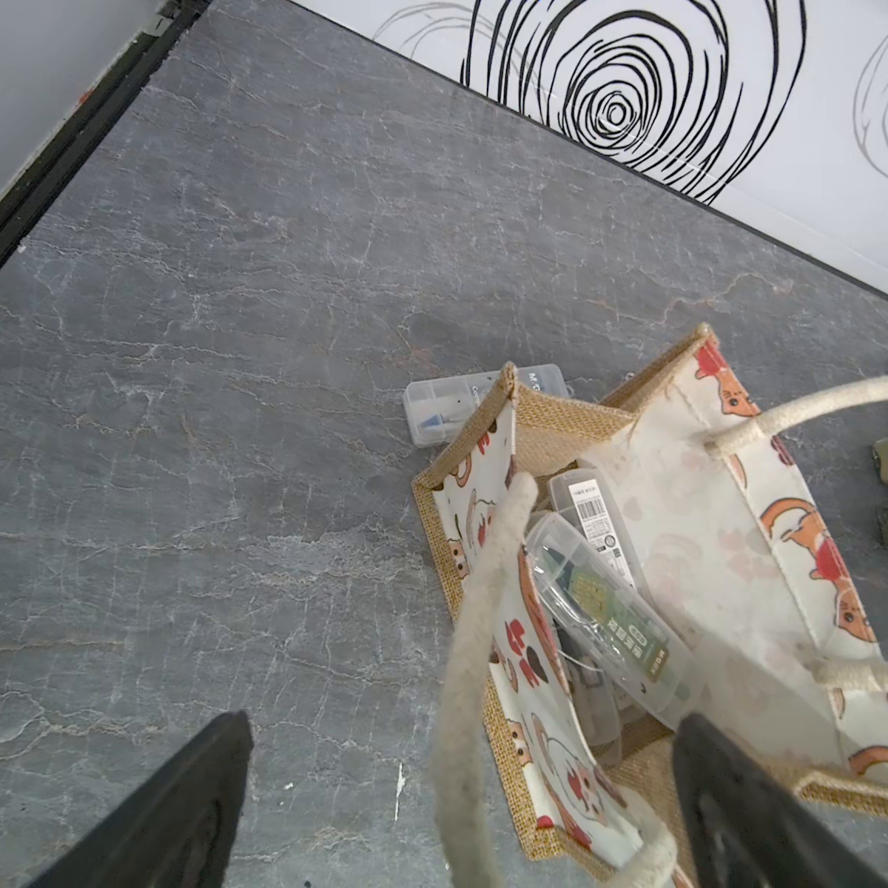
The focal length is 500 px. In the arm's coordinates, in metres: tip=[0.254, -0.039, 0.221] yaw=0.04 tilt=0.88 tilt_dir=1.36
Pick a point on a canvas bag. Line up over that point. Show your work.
Canvas bag: pixel (715, 538)
Going straight down, the gripper lands at: (353, 683)
Error right in the image ≈ 0.191 m
Error up in the image ≈ 0.072 m
Image right, in the arm's axes = (cos(yaw), sin(yaw)) = (cos(0.04), sin(0.04)) = (0.999, 0.040)
Image up, in the arm's axes = (-sin(yaw), cos(yaw)) = (-0.040, 0.999)
Move = error right × image right + error up × image up = 0.191 × (0.999, 0.040) + 0.072 × (-0.040, 0.999) = (0.188, 0.080) m
Target = tip + move = (0.254, -0.039) + (0.188, 0.080) = (0.442, 0.041) m
Length of the move = √(0.188² + 0.080²) = 0.204 m
Lined up to begin with (within 0.02 m)? 0.204 ≥ 0.02, so no
